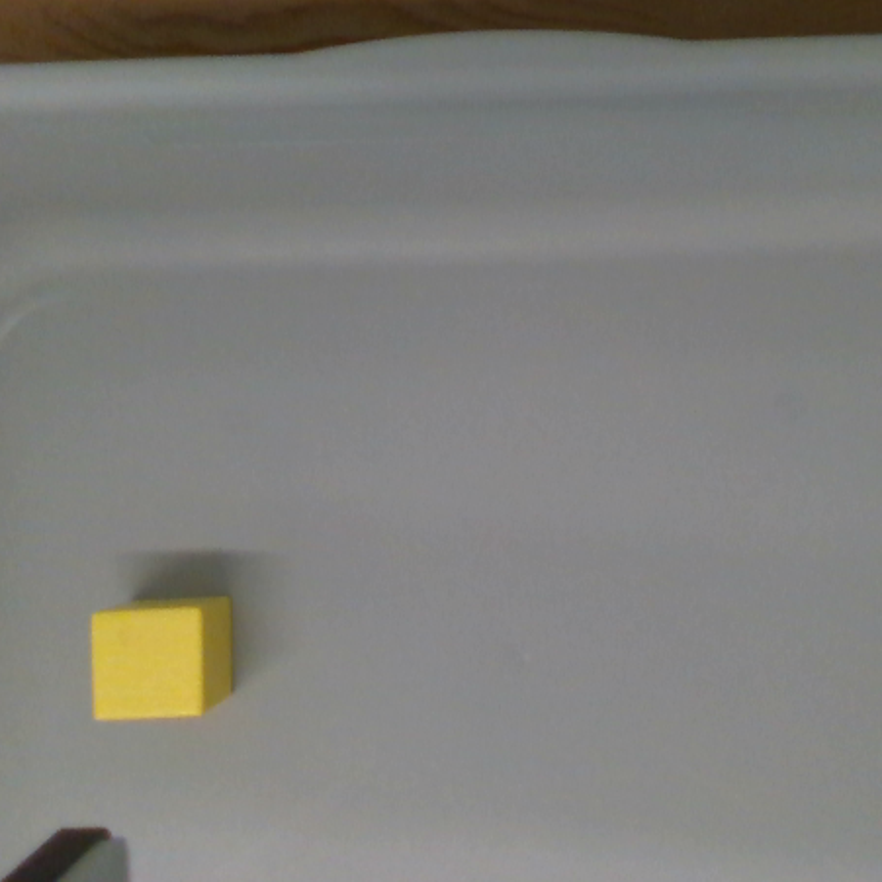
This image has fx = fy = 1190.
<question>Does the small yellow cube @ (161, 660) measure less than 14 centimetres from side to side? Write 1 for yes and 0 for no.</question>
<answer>1</answer>
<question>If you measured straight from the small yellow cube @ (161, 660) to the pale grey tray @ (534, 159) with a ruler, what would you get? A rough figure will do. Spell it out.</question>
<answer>twenty-six centimetres</answer>
